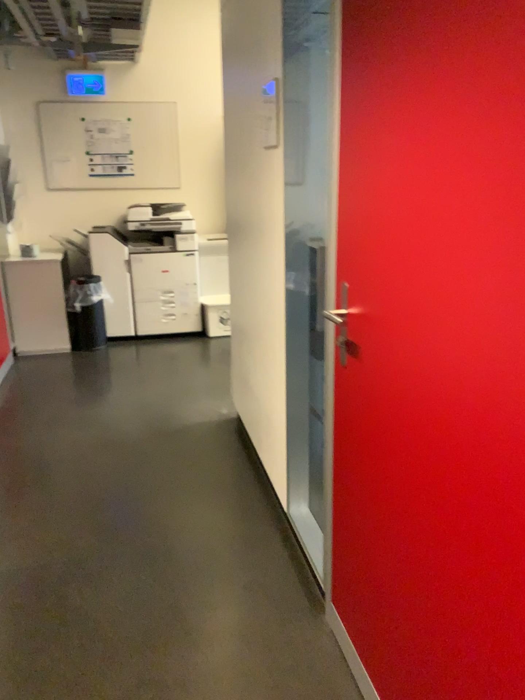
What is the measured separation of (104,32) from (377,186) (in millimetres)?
3484

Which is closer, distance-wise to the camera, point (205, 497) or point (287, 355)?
point (287, 355)

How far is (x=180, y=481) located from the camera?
278 cm

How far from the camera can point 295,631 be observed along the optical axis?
6.15 feet

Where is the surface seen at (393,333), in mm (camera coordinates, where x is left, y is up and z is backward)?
(-285, 19, -1260)

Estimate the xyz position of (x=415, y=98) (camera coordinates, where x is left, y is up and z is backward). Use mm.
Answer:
(-285, 451, -1081)

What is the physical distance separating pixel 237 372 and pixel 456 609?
2.31 m

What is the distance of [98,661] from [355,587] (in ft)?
2.67

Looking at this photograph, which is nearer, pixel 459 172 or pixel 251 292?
pixel 459 172

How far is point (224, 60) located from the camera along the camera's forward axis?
2705 millimetres

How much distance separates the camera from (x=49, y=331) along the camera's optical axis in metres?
4.75

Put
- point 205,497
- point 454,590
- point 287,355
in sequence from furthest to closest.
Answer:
1. point 205,497
2. point 287,355
3. point 454,590

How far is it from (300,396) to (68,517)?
1139 mm

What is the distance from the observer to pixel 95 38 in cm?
399

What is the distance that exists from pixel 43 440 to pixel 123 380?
101cm

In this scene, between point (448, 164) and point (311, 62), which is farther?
point (311, 62)

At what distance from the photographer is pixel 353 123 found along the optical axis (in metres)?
1.40

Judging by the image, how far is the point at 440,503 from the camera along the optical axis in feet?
3.64

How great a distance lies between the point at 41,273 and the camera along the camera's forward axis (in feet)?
15.2

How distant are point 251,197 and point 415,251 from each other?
1.72 metres

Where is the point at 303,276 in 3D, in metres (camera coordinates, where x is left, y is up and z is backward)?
(-0.15, 0.24, -2.12)

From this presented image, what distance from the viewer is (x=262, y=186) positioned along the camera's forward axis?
2.64 meters

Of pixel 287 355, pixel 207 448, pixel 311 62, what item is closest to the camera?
pixel 311 62
